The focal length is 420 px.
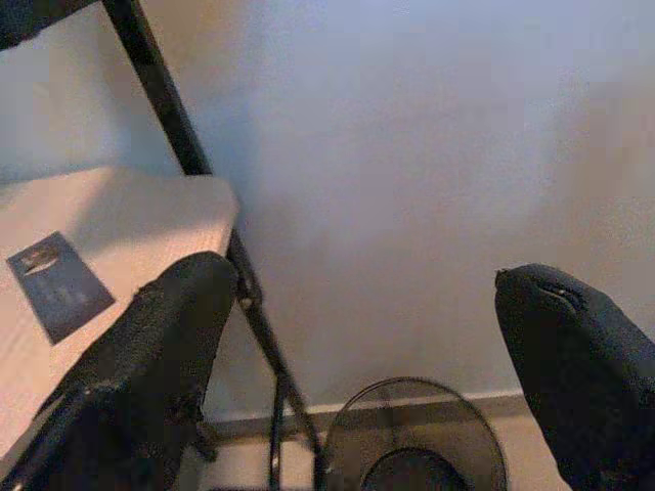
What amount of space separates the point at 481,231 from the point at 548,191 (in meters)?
0.086

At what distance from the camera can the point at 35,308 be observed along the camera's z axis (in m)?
0.257

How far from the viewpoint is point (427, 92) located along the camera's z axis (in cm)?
39.1

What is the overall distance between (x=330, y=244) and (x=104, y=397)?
45.9 cm

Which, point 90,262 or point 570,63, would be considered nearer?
point 90,262

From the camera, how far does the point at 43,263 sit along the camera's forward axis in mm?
290

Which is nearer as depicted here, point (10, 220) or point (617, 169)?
point (10, 220)

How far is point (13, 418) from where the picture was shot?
7.90 inches

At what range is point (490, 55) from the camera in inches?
14.57

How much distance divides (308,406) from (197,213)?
0.578m

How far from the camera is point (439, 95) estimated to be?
39.3cm

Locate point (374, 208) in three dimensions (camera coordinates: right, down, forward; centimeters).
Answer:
(5.0, -4.3, 48.0)

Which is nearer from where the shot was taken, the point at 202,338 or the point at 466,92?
the point at 202,338

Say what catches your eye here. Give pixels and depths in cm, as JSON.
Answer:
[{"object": "small dark card", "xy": [59, 283], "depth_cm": 27.1}]

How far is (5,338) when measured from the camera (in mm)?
240

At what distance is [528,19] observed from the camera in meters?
0.351

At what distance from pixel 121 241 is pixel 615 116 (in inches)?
18.40

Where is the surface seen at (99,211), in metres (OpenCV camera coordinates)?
(-0.187, -0.027, 0.334)
